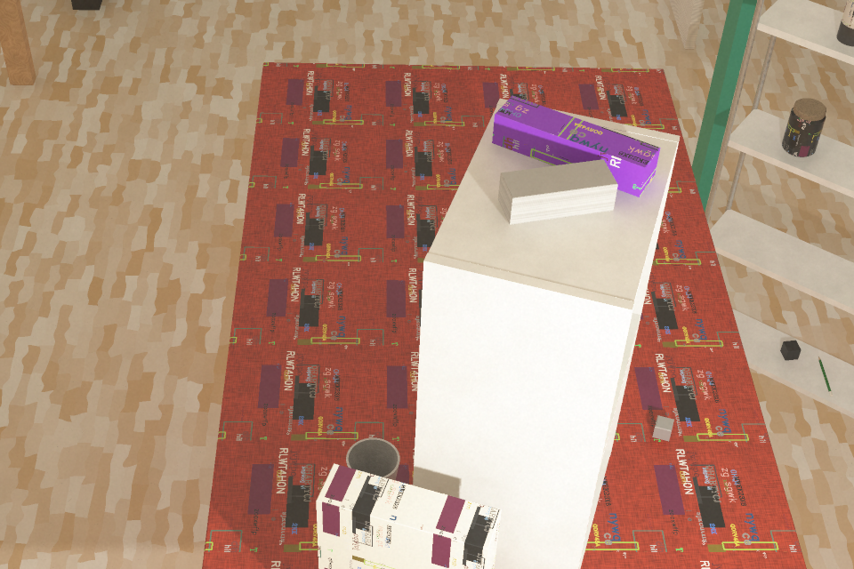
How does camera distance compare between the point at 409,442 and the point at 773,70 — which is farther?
the point at 773,70

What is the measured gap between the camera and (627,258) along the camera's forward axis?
1.28 metres

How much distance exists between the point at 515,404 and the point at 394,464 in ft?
1.25

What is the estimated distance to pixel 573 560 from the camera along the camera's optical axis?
4.981 ft

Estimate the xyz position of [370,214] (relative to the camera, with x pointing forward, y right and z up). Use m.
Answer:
(2.178, -0.098, 0.121)

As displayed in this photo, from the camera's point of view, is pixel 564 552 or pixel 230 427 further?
pixel 230 427

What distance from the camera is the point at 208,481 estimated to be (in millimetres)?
2886

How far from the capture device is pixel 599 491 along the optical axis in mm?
1749

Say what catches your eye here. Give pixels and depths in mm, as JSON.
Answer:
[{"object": "block", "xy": [557, 191], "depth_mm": 1295}]

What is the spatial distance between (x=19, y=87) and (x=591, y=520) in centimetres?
287.5

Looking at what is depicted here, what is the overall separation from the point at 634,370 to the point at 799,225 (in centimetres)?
187.4

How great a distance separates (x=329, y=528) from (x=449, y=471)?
0.16 m

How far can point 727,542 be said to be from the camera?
1709 mm

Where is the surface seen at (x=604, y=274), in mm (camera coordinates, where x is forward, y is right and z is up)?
(1260, 177, 10)

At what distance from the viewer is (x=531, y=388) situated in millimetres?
1341

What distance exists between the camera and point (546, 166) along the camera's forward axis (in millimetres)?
1383

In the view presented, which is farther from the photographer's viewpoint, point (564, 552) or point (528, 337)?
point (564, 552)

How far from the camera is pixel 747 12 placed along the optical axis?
2.88 metres
